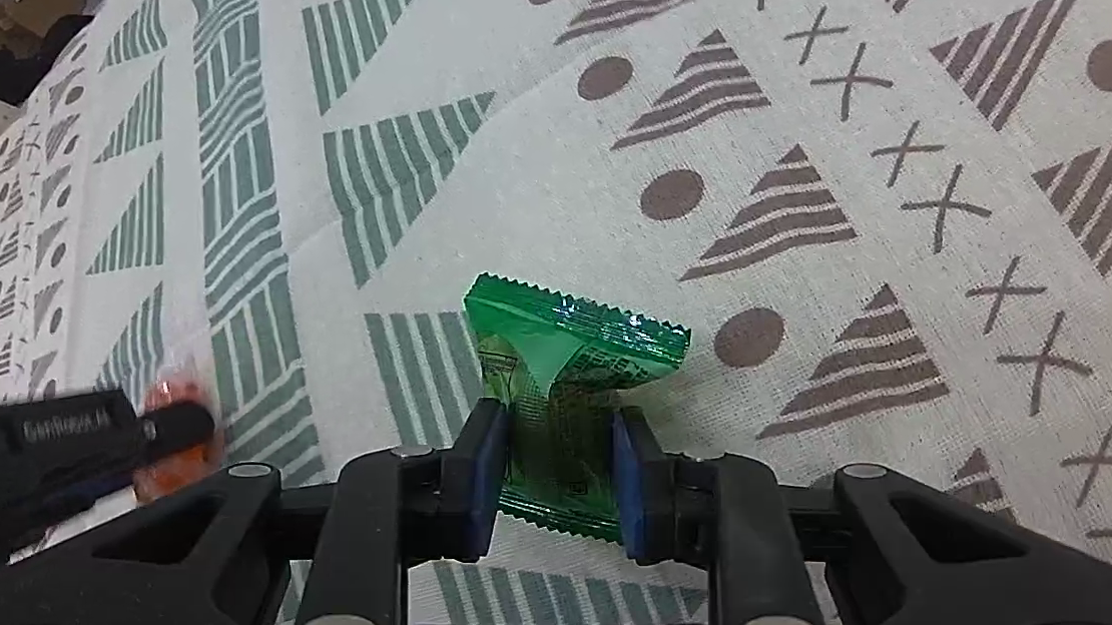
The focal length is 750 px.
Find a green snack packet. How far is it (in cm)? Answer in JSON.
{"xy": [571, 372], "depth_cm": 13.3}
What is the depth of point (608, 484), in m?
0.130
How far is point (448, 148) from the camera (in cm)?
24.4
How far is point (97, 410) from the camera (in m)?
0.159
